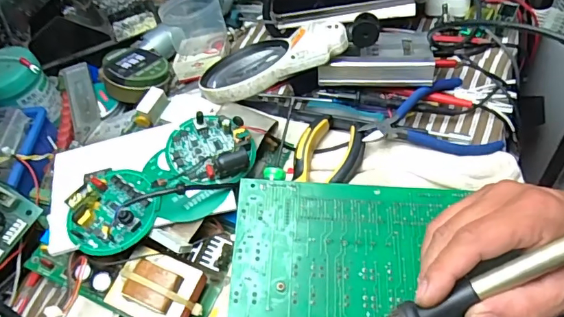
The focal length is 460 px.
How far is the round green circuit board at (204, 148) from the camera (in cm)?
37.2
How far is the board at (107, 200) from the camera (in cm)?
34.8
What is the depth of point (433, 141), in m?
0.39
